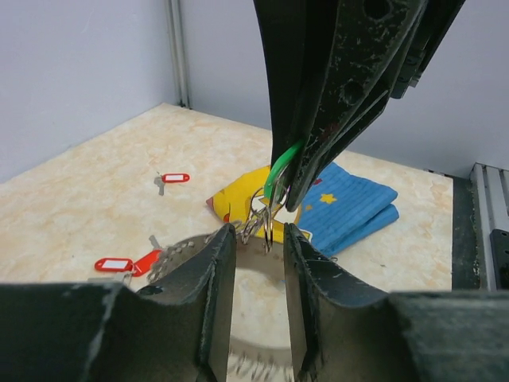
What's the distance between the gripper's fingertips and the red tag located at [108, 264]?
0.324 m in a straight line.
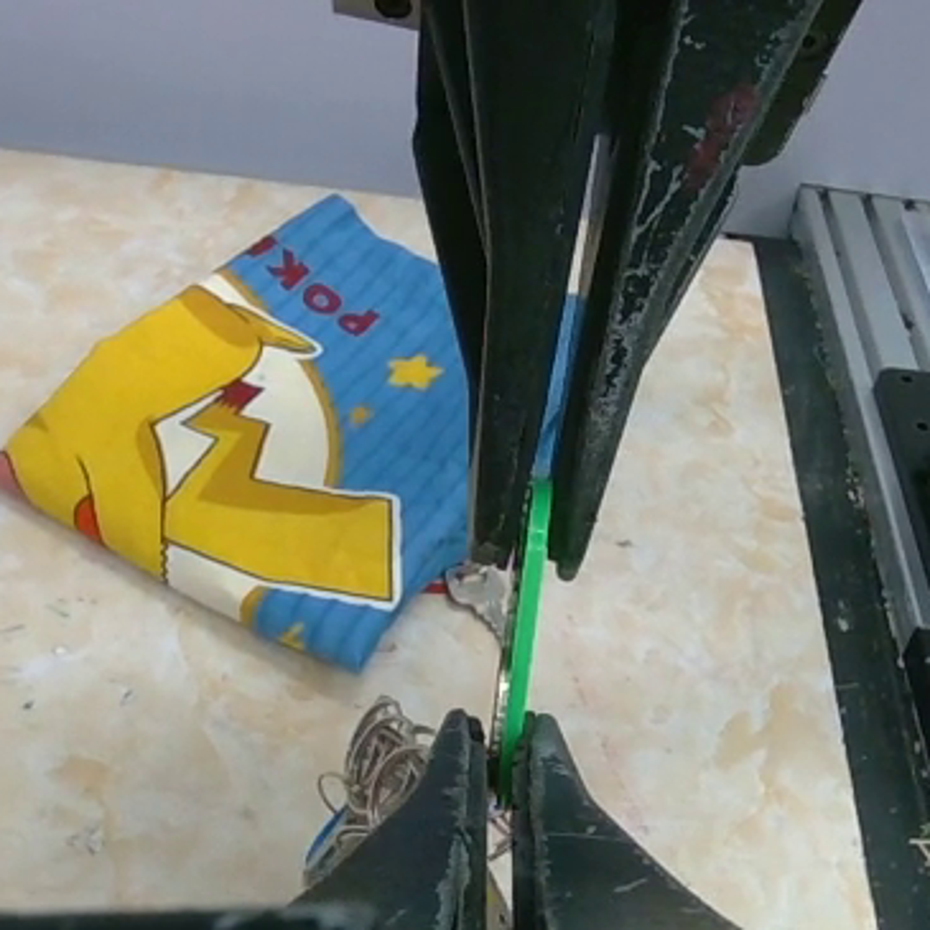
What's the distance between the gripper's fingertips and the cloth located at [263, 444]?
0.309 m in a straight line.
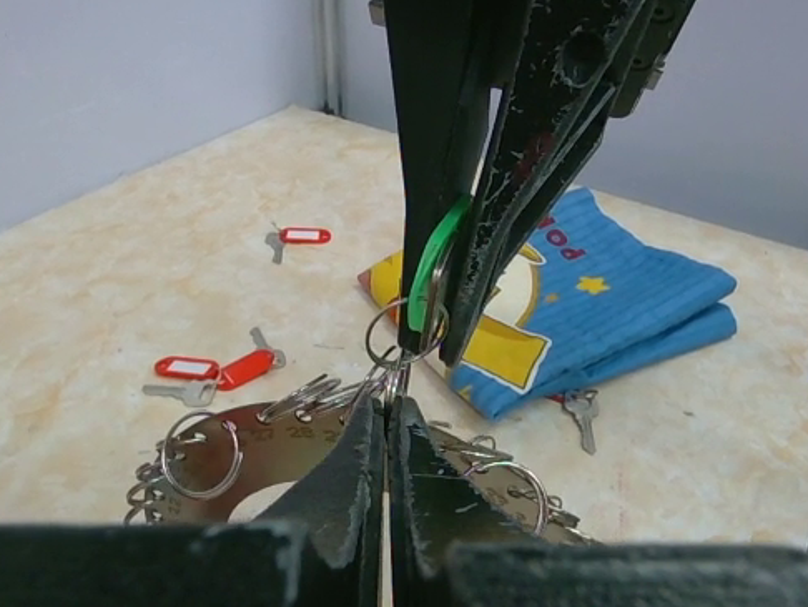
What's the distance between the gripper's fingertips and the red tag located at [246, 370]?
0.336 m in a straight line.
